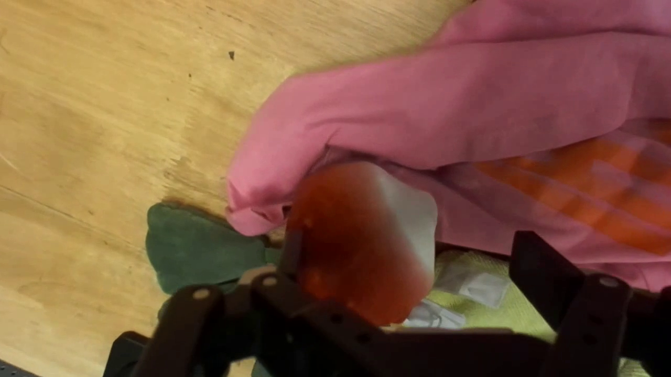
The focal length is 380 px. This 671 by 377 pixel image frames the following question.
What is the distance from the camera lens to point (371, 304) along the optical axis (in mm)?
158

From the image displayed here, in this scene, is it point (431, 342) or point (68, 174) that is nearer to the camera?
point (431, 342)

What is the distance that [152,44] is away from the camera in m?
0.217

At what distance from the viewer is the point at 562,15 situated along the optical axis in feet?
0.556

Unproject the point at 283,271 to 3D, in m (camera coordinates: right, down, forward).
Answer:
(-0.017, 0.026, 0.124)

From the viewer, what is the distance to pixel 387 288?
0.160 metres

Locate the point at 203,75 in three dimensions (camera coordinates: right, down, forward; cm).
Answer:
(-7.6, -6.6, 21.9)

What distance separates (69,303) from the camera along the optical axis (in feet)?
0.923

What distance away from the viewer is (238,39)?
0.691 feet

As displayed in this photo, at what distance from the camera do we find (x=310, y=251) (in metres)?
0.158

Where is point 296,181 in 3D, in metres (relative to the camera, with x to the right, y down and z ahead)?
(-0.021, -0.005, 0.205)

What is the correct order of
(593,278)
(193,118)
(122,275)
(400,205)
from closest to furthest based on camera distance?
1. (593,278)
2. (400,205)
3. (193,118)
4. (122,275)

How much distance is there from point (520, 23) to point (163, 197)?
0.726 ft

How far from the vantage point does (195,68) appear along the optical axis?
0.218 metres

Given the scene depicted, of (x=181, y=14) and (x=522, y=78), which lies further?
(x=181, y=14)

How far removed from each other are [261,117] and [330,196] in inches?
2.62

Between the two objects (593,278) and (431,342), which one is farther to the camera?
(593,278)

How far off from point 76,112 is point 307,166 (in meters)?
0.151

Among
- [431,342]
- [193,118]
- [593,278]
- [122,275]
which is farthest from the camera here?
[122,275]

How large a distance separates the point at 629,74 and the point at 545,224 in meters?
0.077

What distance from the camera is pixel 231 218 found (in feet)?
0.689

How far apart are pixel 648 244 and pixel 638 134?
5.3 cm

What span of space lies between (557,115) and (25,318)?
378 mm
